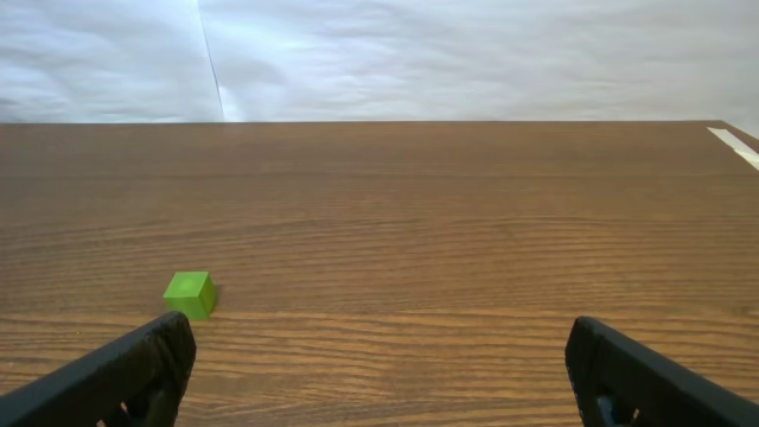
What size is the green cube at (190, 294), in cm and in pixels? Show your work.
Actual size: about 3.6 cm
Edges: (190, 272), (190, 319)
Size in the image = 319 - 272 = 47 px
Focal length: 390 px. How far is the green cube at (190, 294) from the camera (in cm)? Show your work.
Distance = focal length * actual size / size in the image = 390 * 3.6 / 47 = 29.9 cm
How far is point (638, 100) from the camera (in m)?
0.598
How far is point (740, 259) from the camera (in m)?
0.354
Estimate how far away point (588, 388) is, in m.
0.089
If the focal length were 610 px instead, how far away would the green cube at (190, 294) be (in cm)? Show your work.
Distance = focal length * actual size / size in the image = 610 * 3.6 / 47 = 46.7 cm
